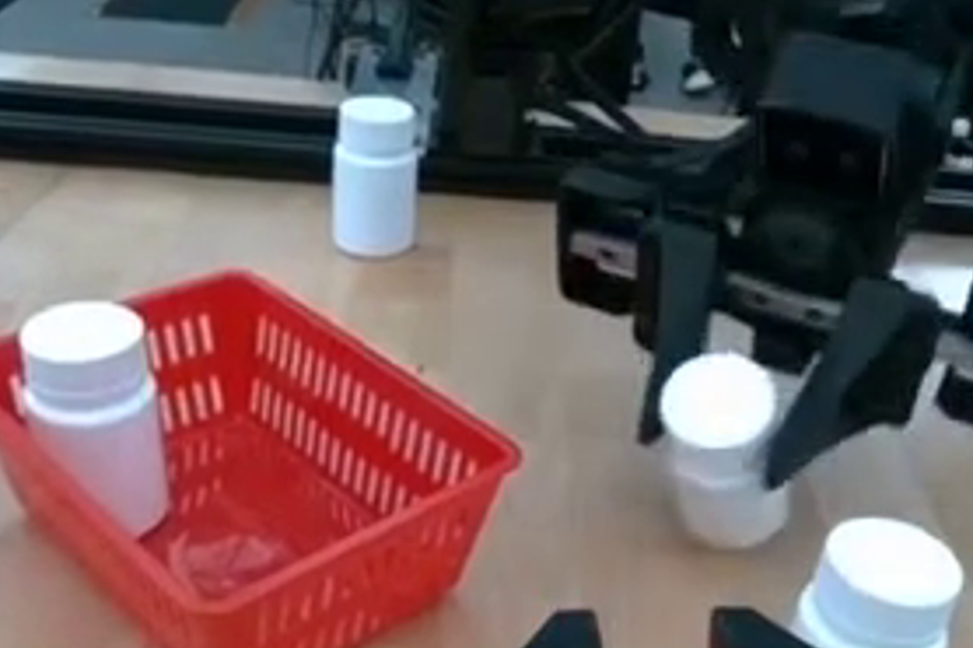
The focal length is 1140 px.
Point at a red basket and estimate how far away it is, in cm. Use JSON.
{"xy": [334, 467], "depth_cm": 40.4}
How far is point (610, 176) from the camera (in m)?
0.416
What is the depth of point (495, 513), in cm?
41.1
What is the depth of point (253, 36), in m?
3.138
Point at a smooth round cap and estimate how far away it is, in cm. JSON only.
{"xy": [85, 359], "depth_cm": 33.6}
